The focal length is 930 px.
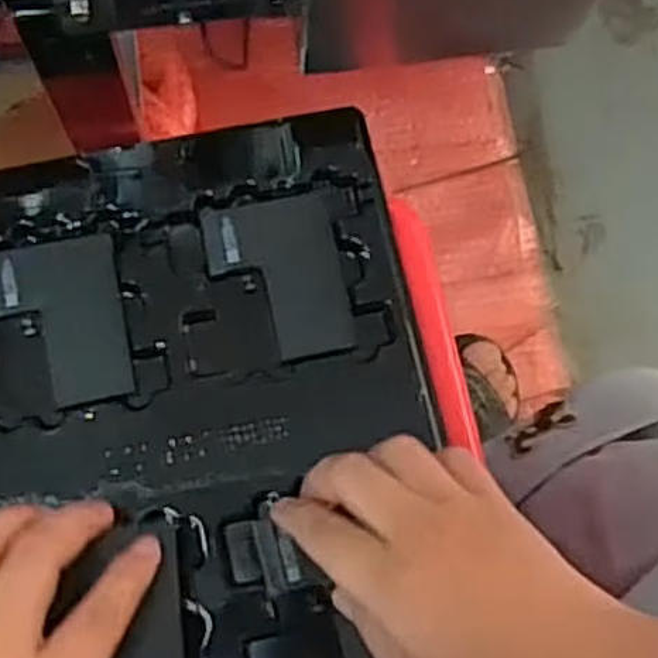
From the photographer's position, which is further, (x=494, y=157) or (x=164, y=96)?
(x=494, y=157)

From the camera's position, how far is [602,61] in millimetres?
1096

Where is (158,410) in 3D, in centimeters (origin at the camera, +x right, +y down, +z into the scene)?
(-7.5, 3.6, 41.1)

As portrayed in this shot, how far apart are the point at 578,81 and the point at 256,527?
847 mm

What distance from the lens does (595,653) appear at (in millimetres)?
303

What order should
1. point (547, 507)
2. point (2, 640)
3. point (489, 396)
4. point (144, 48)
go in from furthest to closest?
point (144, 48) > point (489, 396) > point (547, 507) > point (2, 640)

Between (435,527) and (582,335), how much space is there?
2.419 feet

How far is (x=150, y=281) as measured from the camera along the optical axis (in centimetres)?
42.4

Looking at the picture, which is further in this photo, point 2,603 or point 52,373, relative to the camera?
point 52,373

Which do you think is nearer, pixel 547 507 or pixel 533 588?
pixel 533 588

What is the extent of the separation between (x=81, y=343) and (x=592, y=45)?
870 mm

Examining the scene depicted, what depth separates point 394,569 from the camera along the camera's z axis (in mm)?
326

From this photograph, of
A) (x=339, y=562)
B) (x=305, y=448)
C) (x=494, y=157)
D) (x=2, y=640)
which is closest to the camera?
(x=2, y=640)

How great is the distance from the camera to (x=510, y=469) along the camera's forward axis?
0.62 metres

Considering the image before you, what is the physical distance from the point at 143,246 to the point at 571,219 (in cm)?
74.2

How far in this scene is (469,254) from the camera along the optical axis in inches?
39.51

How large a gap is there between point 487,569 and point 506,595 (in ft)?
0.03

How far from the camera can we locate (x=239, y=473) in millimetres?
400

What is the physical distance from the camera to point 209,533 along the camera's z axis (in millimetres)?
397

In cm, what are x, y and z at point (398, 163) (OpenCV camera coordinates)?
(7.8, -18.5, 103.1)

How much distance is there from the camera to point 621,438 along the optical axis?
61.9cm

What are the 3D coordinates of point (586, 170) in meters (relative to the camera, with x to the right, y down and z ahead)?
(0.296, -0.183, 1.077)

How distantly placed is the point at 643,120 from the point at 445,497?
864mm
